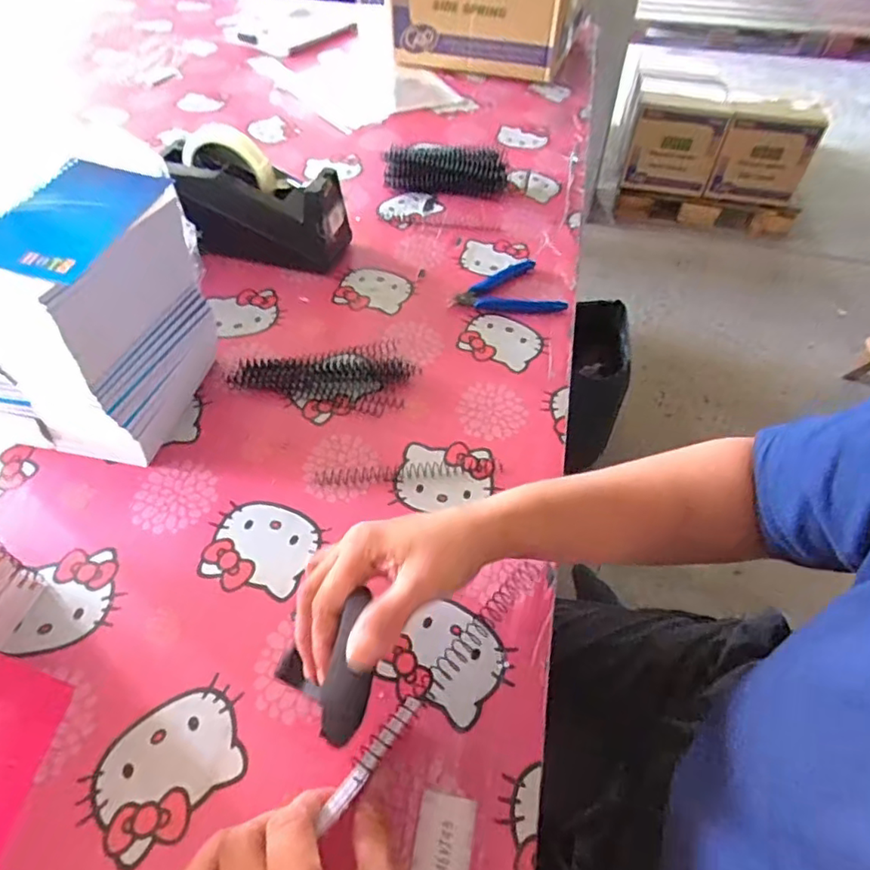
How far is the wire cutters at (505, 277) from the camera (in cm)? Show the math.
Endpoints: (454, 303), (567, 303)
Real size ≈ 12.2 cm
Size in the image = 567 - 454 = 113 px
Focal length ≈ 590 px
Depth = focal length * real size / size in the image = 590 * 12.2 / 113 = 63.7 cm
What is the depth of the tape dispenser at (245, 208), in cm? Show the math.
Endpoints: (169, 173), (346, 207)
Real size ≈ 19.4 cm
Size in the image = sqrt((346 - 169)^2 + (207 - 173)^2) = 180 px
Depth = focal length * real size / size in the image = 590 * 19.4 / 180 = 63.6 cm
